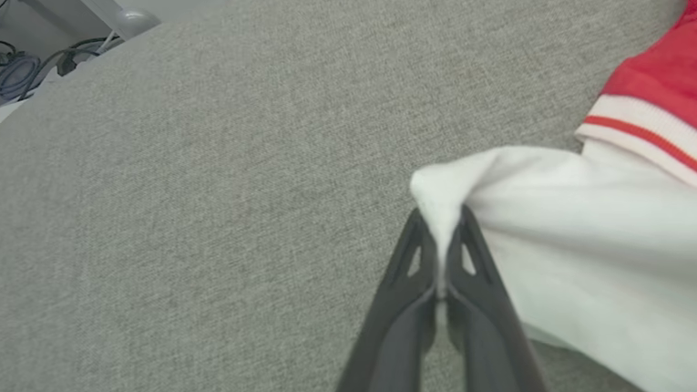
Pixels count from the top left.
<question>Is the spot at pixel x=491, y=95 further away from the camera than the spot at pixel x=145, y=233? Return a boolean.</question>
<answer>false</answer>
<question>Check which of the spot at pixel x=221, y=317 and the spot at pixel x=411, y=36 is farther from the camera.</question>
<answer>the spot at pixel x=411, y=36</answer>
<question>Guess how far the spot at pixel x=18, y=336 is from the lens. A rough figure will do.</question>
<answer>200 mm</answer>
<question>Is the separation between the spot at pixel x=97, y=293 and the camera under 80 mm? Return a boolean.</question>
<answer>false</answer>
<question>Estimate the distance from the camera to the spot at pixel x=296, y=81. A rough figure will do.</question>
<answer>199 mm</answer>
